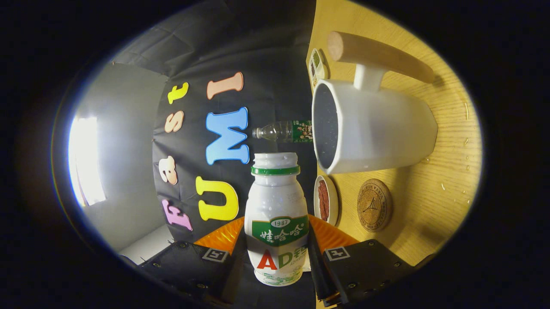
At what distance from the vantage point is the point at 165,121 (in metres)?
0.823

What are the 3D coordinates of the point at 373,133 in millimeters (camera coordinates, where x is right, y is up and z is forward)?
(60, 19, 74)

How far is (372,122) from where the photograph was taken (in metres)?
0.072

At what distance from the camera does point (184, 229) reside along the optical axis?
0.822 m

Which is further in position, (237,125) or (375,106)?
(237,125)

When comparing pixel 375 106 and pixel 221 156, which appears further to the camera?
pixel 221 156

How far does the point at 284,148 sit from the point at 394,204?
638mm

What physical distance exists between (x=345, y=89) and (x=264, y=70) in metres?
0.900

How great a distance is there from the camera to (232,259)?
0.065 m

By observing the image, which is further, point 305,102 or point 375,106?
point 305,102

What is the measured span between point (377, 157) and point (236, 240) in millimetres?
124

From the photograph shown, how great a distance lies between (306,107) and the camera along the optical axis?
0.721 meters

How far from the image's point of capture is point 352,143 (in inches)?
3.03

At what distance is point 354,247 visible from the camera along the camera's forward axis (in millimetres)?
63

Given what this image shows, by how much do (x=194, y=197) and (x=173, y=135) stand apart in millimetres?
540

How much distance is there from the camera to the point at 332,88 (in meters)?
0.075

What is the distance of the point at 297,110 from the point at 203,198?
85.7 centimetres

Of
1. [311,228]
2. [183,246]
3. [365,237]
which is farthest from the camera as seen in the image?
[365,237]

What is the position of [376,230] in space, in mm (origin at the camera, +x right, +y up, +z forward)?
(160, -134, 162)

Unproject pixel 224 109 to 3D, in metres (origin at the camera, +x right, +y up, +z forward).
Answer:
(-0.334, 0.358, 0.770)

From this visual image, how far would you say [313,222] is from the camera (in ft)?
0.393

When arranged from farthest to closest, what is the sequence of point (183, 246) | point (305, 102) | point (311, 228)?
point (305, 102)
point (311, 228)
point (183, 246)

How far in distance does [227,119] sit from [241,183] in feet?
1.471
